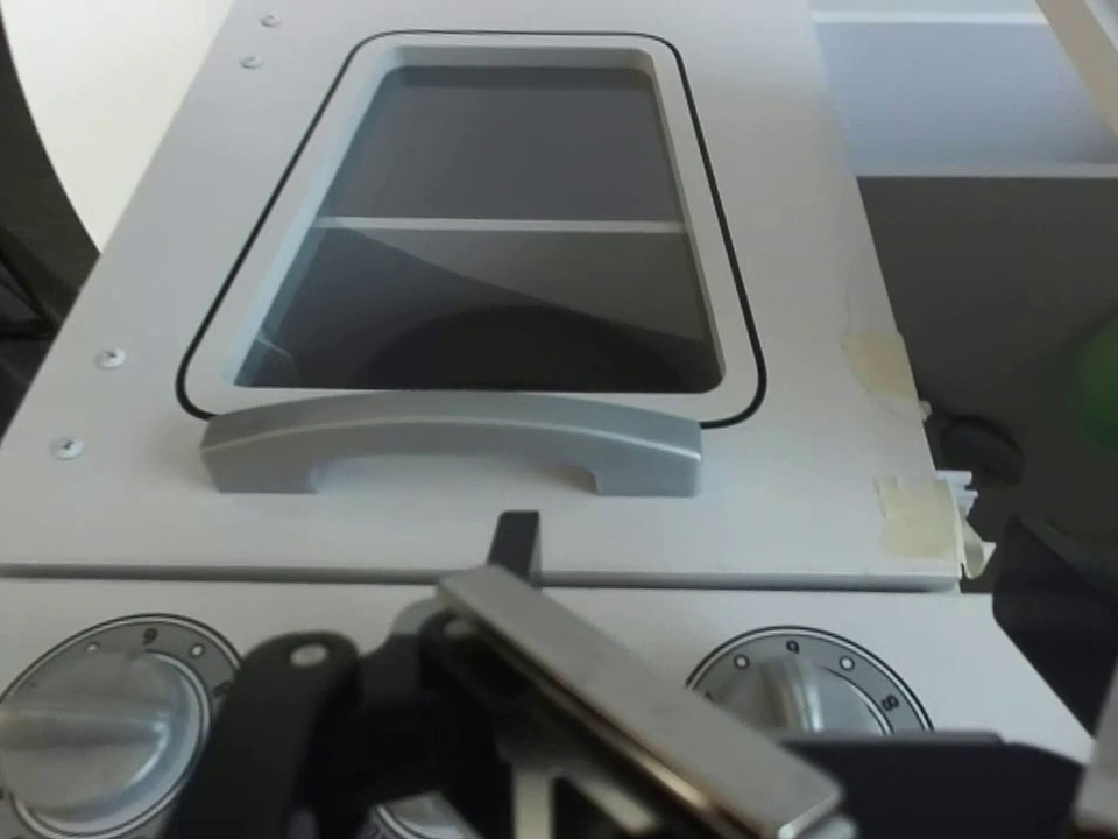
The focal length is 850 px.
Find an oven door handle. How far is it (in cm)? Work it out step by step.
Pixel: (454, 438)
Edges: (202, 441), (701, 445)
Apparent size = √((701 - 202)² + (445 - 441)²) = 499 px
Actual size ≈ 12.3 cm
Distance = focal length × actual size / apparent size = 850 × 12.3 / 499 = 21.0 cm
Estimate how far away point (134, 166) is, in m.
0.525
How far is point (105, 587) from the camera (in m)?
0.207
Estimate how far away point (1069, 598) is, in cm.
13.8
